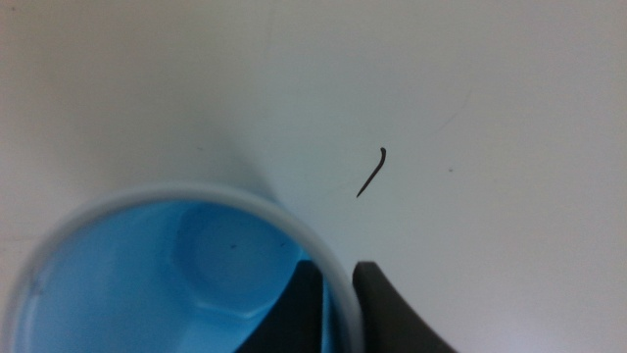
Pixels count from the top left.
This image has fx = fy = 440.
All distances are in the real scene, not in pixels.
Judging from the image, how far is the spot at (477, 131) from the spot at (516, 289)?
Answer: Close to 6.6cm.
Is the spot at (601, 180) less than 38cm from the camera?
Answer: yes
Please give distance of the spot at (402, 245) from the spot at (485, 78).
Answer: Roughly 7.0cm in a straight line.
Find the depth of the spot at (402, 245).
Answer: 17.5cm.
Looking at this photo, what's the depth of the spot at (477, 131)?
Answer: It's roughly 16.6cm from the lens.
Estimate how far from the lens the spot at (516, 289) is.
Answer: Its depth is about 17.9cm.
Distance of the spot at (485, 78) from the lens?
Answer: Around 16.2cm.
